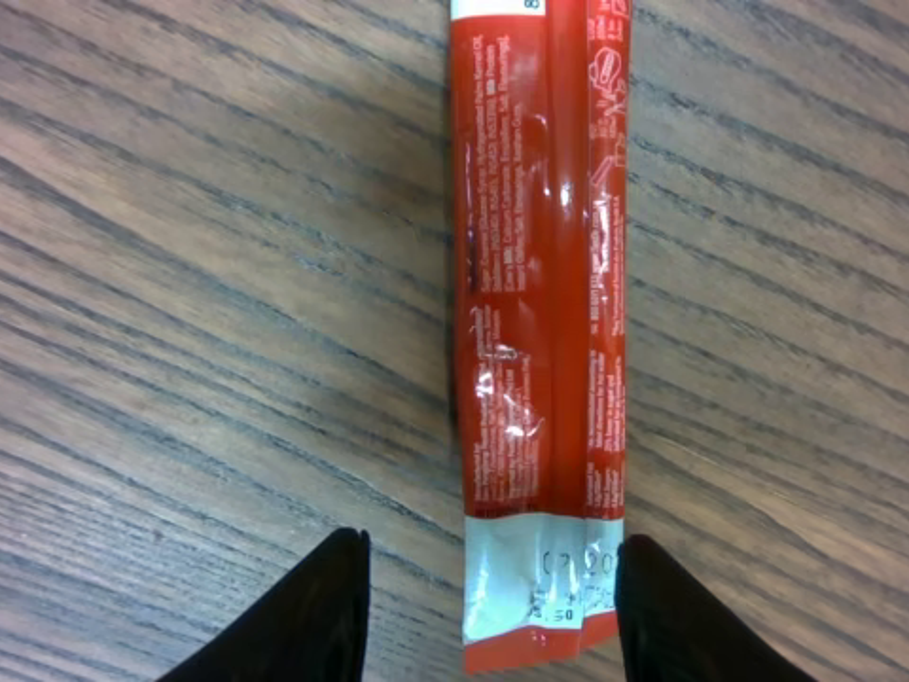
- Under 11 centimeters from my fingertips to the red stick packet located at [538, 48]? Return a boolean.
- true
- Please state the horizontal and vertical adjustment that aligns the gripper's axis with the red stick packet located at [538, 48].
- right 0.6 centimeters, up 7.3 centimeters
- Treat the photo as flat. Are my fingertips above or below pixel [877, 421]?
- below
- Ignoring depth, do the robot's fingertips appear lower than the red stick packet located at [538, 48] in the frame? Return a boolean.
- true
